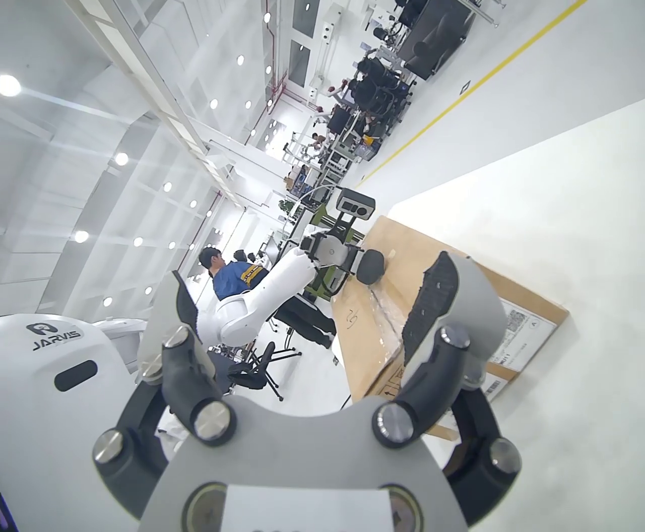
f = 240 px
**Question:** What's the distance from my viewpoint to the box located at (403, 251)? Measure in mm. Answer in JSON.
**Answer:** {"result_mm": 366}

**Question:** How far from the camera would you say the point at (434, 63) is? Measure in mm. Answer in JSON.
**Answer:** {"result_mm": 3288}

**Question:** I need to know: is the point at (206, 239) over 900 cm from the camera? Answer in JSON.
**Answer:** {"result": false}

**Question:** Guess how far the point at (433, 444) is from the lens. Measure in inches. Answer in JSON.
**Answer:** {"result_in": 13}

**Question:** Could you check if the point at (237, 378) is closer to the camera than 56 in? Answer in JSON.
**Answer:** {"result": false}

